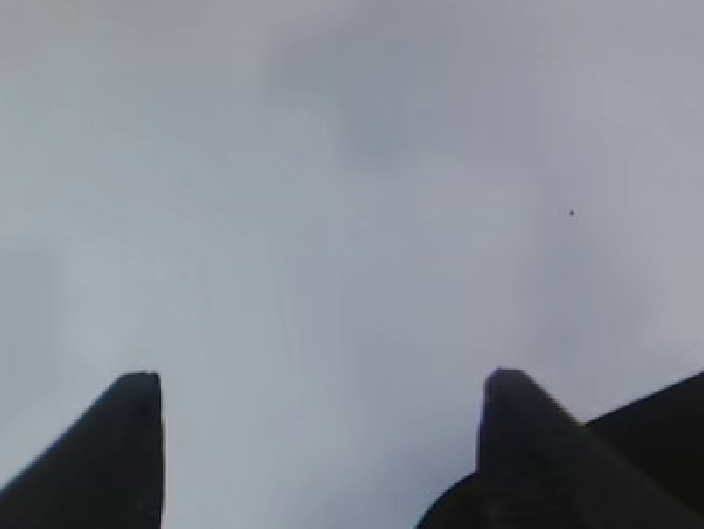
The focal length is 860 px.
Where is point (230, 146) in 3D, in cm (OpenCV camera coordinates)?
(-4.4, -4.2, 30.4)

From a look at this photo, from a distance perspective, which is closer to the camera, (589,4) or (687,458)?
(589,4)

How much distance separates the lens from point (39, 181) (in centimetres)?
29.7

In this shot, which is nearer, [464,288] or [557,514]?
[557,514]

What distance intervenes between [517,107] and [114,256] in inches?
6.08

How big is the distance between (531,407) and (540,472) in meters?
0.01

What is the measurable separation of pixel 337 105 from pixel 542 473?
228 mm

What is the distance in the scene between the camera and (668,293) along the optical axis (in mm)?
319

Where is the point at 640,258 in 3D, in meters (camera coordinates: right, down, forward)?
(0.103, -0.003, 0.318)

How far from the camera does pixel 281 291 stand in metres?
0.30

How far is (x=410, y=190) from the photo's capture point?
1.018 ft

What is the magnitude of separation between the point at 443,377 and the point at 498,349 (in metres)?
0.02

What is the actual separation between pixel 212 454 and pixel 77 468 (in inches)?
8.50

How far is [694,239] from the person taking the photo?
320 millimetres

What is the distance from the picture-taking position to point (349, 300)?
30.7 centimetres

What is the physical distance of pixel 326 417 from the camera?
30.5 centimetres

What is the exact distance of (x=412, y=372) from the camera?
30.9 cm

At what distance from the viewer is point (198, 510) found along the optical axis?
300 millimetres

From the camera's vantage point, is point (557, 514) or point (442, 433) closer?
point (557, 514)

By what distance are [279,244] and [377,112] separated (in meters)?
0.06

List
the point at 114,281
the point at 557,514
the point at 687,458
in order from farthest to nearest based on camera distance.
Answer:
1. the point at 687,458
2. the point at 114,281
3. the point at 557,514

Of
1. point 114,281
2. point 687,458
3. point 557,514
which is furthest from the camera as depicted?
point 687,458

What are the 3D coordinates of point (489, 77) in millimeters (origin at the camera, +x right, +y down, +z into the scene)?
(50, -68, 314)
